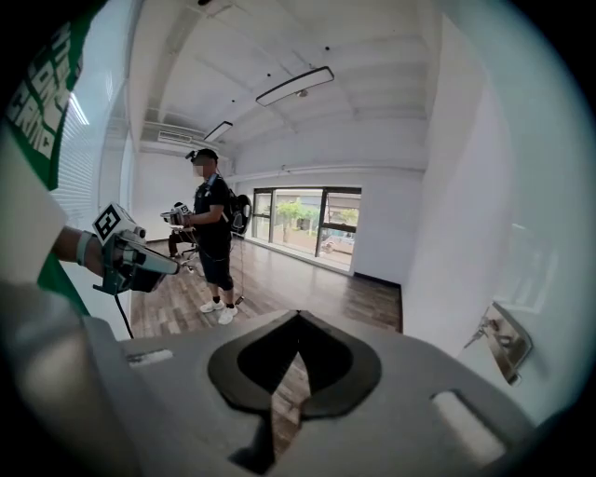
[request] What depth does the camera see the spot at pixel (412, 230) at in m?
[reply] 1.98
[request] Next: the spot at pixel (294, 114) or the spot at pixel (199, 143), which is closer to the camera?
[reply] spot at pixel (294, 114)
[request] What distance separates the spot at pixel (287, 211) from the camera in m?
[reply] 3.84
[request] What's farther from the viewpoint: the spot at pixel (363, 287) or the spot at pixel (300, 210)?
[reply] spot at pixel (300, 210)
[request] the depth at the spot at pixel (175, 172) in m?
[reply] 3.14
[request] Estimate the distance that separates the spot at pixel (363, 287) and the spot at pixel (175, 172). Answer in m.
[reply] 5.61
